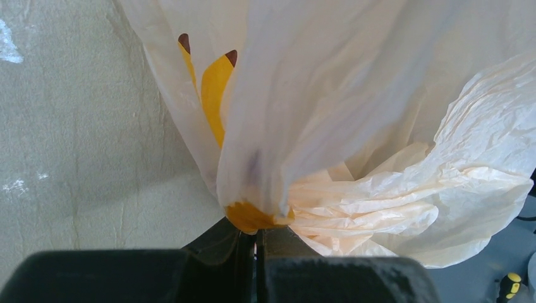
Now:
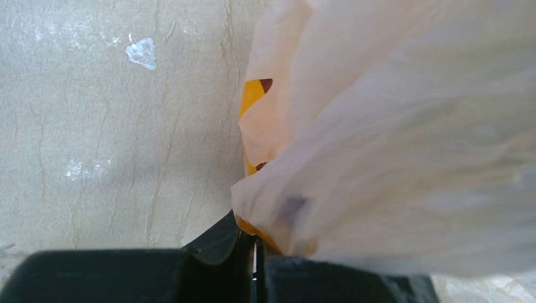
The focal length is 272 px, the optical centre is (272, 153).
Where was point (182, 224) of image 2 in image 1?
[120, 239]
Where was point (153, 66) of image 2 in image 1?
[18, 58]
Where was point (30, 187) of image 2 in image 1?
out of view
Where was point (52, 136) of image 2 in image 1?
out of view
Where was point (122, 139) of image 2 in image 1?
[4, 158]
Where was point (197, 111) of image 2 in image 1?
[100, 107]
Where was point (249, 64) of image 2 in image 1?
[153, 38]
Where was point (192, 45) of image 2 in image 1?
[67, 23]
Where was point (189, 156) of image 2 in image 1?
[106, 162]
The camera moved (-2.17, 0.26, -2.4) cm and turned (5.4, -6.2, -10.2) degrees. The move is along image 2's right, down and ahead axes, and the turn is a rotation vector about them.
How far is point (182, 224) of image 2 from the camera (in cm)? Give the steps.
Same point in image 1: (120, 239)
Lens distortion: small
Corrected for the turn = (120, 239) rotated by (-5.4, 6.2, 10.2) degrees = (138, 237)
Disparity in x = 138 − 182 = -44 px
Pixels from centre = 138 − 272 = -134 px
Depth = (focal length × move right − pixels from centre × move ahead) ÷ disparity = (272 × (-2.17) − (-134) × (-2.4)) ÷ (-44) = (-590.24 − 321.6) ÷ (-44) = -911.84 ÷ (-44) = 20.7 cm
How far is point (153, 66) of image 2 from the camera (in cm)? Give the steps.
Same point in image 1: (18, 58)
Lens distortion: small
Corrected for the turn = (18, 58) rotated by (-5.4, 6.2, 10.2) degrees = (91, 57)
Disparity in x = 91 − 153 = -62 px
Pixels from centre = 91 − 272 = -181 px
Depth = (focal length × move right − pixels from centre × move ahead) ÷ disparity = (272 × (-2.17) − (-181) × (-2.4)) ÷ (-62) = (-590.24 − 434.4) ÷ (-62) = -1024.64 ÷ (-62) = 16.5 cm
